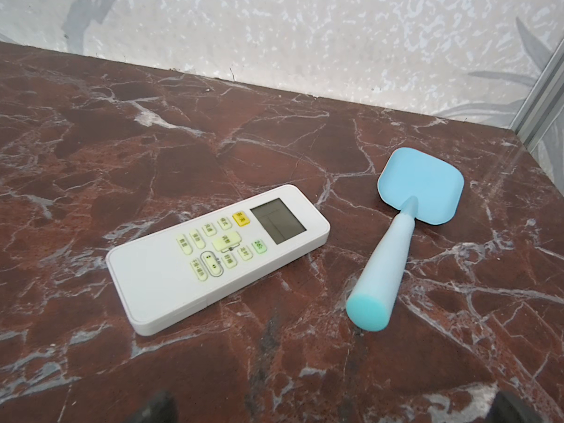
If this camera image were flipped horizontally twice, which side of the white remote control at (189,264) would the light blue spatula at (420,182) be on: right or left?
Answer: Right.
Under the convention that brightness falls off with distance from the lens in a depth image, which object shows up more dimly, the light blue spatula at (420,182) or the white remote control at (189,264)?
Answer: The light blue spatula.
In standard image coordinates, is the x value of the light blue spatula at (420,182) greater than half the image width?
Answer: Yes.
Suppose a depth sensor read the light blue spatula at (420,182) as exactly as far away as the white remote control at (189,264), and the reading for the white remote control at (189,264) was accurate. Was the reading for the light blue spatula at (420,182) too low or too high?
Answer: Too low.
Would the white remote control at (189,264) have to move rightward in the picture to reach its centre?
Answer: Yes.
